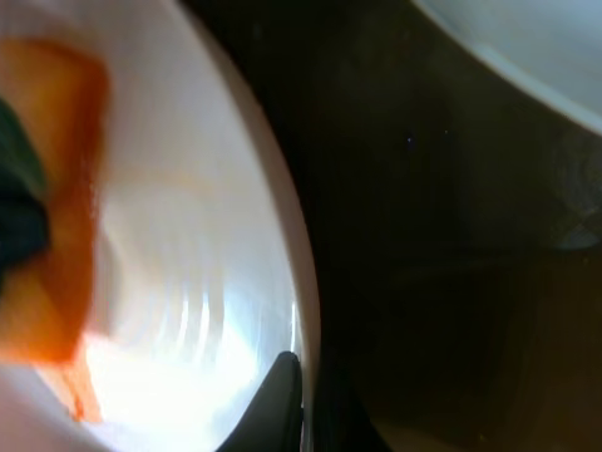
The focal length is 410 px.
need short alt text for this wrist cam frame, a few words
Close-up of white dish with orange object inside
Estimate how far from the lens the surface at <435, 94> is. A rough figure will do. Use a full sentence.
The surface at <435, 94> appears at a camera distance of 3 inches.
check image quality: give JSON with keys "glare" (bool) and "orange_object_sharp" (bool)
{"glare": true, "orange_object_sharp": false}
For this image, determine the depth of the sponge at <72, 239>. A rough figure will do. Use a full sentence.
Relative to the camera, the sponge at <72, 239> sits at a depth of 5 inches.
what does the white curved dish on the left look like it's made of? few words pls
Glossy ceramic or plastic
